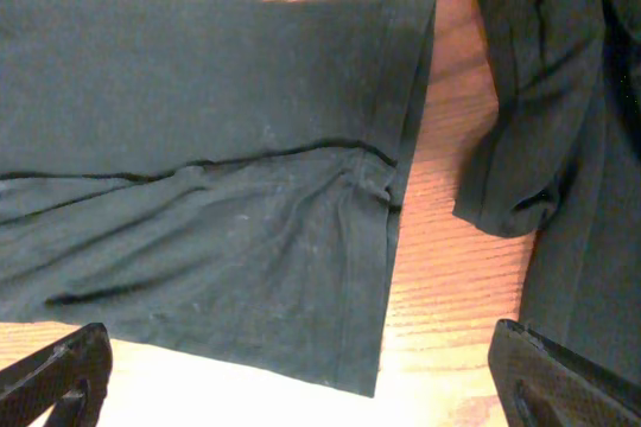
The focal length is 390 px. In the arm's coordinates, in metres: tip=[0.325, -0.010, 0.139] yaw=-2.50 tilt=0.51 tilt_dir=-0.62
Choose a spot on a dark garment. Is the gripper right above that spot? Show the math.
Dark garment: at (170, 140)
Going straight down, the gripper lands at: (338, 280)
Gap right in the image ≈ -0.116 m
Gap up in the image ≈ 0.094 m
Image right, in the arm's axes = (cos(yaw), sin(yaw)) = (cos(-2.50), sin(-2.50)) = (-0.801, -0.598)
Image up, in the arm's axes = (-sin(yaw), cos(yaw)) = (0.598, -0.801)
Move = gap right × image right + gap up × image up = -0.116 × (-0.801, -0.598) + 0.094 × (0.598, -0.801) = (0.149, -0.006) m
New position = tip + move = (0.325, -0.010) + (0.149, -0.006) = (0.474, -0.016) m
Distance to move = √(0.149² + (-0.006)²) = 0.149 m
Lined up (within 0.02 m)? 0.149 ≥ 0.02, so no
